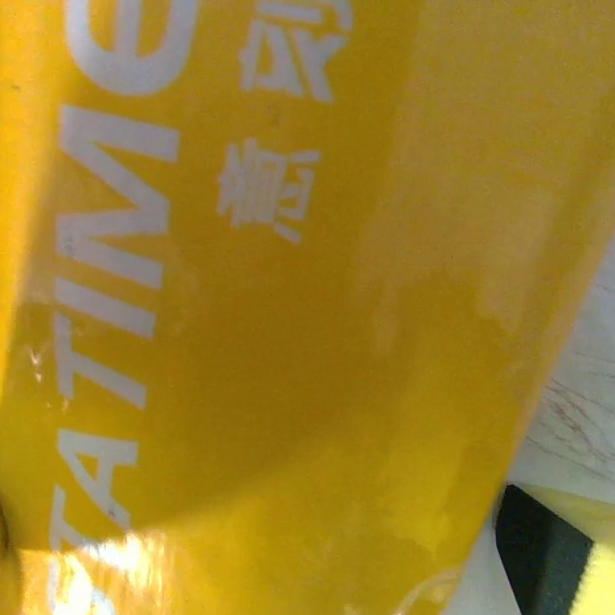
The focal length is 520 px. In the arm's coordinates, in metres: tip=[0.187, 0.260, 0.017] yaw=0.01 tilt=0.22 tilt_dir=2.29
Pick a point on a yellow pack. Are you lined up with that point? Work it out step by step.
Yellow pack: pixel (303, 232)
Going straight down, the gripper lands at: (250, 515)
Gap right in the image: about 0.010 m
Gap up in the image: about 0.053 m
Image right, in the arm's axes = (cos(yaw), sin(yaw)) = (cos(0.01), sin(0.01)) = (1.000, 0.010)
Image up, in the arm's axes = (-sin(yaw), cos(yaw)) = (-0.010, 1.000)
Move = gap right * image right + gap up * image up = 0.010 * (1.000, 0.010) + 0.053 * (-0.010, 1.000) = (0.009, 0.053) m
New position = tip + move = (0.187, 0.260) + (0.009, 0.053) = (0.196, 0.313) m
Distance to move = sqrt(0.009^2 + 0.053^2) = 0.054 m
Lined up (within 0.02 m)? 0.054 >= 0.02, so no
